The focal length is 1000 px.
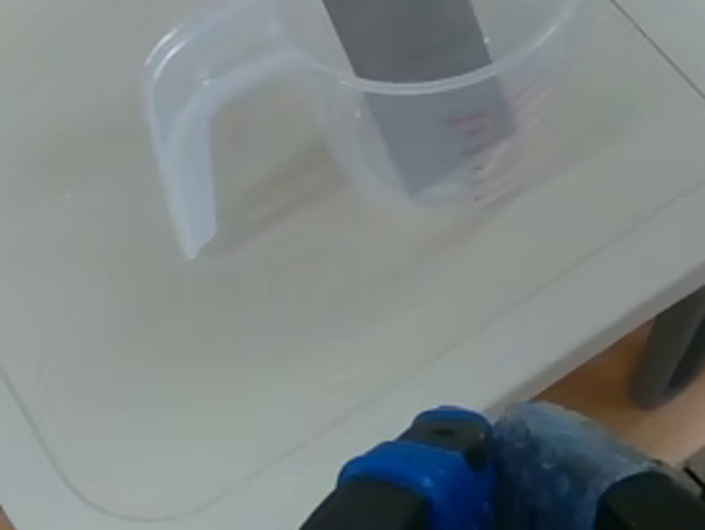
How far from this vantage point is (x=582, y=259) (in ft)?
1.084

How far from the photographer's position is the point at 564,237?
1.097 feet

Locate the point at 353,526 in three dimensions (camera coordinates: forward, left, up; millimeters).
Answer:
(96, 0, -26)

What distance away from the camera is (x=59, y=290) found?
33.9cm

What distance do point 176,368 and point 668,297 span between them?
165 mm

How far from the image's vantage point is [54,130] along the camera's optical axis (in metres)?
0.369

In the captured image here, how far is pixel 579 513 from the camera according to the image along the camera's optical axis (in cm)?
10.5

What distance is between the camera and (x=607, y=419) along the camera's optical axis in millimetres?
531

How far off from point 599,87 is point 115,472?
209 millimetres

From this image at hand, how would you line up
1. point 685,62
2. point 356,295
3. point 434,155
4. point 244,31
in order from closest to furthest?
point 244,31 < point 434,155 < point 356,295 < point 685,62

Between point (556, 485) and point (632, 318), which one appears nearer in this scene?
point (556, 485)

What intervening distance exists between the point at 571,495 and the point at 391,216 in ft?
0.793

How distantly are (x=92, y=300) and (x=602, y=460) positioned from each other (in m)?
0.255

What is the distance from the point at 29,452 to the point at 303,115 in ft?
0.491

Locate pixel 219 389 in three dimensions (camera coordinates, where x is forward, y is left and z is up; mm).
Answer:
(321, 42, -40)

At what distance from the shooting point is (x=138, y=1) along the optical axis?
39.2cm

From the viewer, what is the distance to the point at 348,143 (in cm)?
32.2

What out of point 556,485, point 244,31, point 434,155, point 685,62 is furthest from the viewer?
point 685,62

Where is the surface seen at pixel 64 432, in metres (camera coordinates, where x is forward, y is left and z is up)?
(0.315, 0.091, -0.053)

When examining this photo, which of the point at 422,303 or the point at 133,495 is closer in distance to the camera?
the point at 133,495

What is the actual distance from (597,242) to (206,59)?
0.137 metres

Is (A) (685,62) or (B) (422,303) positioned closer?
(B) (422,303)

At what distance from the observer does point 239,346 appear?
0.327 metres
